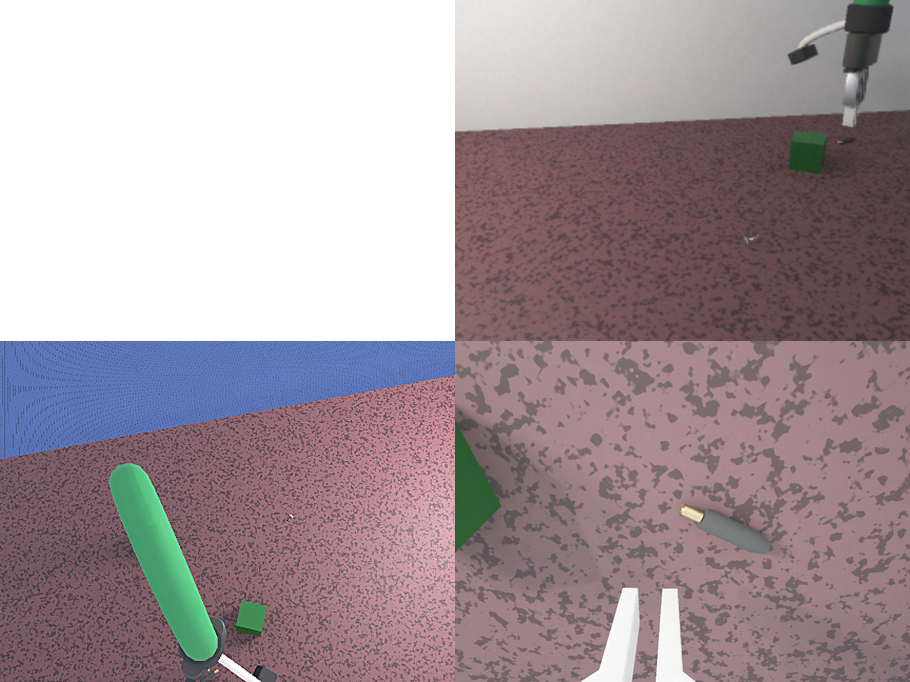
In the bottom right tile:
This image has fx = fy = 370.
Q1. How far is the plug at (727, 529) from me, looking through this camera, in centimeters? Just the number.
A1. 17.1

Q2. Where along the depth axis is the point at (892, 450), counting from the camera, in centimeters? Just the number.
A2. 15.9

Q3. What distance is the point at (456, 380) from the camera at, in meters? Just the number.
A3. 0.154

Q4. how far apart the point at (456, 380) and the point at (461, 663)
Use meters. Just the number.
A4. 0.186

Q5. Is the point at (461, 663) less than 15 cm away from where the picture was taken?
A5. Nope.

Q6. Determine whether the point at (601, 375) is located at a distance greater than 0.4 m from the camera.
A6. Nope.

